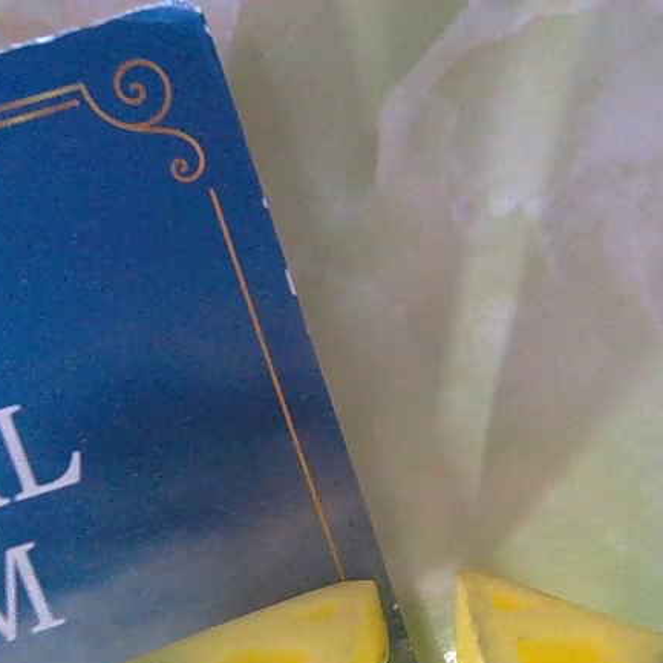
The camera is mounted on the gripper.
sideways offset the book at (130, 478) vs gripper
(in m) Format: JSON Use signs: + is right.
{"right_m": -0.040}
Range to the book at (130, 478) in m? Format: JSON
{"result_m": 0.085}
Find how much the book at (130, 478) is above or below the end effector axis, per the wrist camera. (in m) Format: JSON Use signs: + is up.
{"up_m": 0.022}
